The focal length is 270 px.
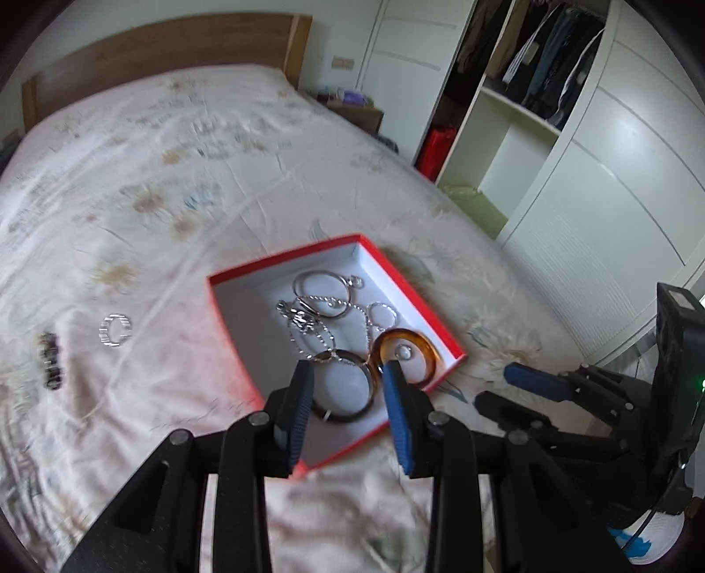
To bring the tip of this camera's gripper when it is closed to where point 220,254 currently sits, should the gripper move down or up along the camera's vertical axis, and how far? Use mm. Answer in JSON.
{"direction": "up", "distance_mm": 88}

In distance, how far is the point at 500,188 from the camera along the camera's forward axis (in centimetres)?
149.8

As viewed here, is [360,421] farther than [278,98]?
No

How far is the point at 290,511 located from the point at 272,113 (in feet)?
3.264

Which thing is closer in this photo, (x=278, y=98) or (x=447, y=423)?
(x=447, y=423)

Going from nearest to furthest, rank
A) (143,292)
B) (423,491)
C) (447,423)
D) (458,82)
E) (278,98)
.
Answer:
(447,423), (423,491), (143,292), (278,98), (458,82)

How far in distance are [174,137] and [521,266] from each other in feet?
4.606

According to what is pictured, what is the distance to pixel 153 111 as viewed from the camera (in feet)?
2.052

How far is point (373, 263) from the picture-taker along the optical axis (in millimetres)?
345

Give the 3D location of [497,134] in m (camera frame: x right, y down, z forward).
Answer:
(0.922, -1.008, 1.275)

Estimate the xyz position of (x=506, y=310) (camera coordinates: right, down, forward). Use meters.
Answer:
(0.238, 0.021, 0.362)

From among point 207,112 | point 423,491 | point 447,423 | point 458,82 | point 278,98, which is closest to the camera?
point 447,423

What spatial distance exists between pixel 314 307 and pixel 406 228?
0.716 feet

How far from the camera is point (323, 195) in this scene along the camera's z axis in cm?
43.3

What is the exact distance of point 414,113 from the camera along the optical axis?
1.289 meters

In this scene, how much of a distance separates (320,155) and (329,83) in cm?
150.1

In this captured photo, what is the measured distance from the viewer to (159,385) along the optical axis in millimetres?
206

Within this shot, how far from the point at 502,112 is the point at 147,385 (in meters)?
1.854

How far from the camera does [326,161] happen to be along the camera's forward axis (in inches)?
20.41

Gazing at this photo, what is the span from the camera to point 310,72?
1.327 meters

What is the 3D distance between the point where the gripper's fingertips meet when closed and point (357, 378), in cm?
14.1

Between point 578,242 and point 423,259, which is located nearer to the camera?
point 423,259

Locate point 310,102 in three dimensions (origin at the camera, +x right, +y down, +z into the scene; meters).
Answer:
(-0.174, -0.884, 0.997)

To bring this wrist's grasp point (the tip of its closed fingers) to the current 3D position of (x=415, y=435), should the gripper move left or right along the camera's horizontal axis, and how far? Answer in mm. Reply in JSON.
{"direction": "right", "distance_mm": 20}

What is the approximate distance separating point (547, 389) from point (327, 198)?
40.4 centimetres

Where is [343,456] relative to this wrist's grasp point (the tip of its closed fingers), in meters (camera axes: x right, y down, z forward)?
(-0.004, 0.100, 0.069)

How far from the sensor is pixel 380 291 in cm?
34.6
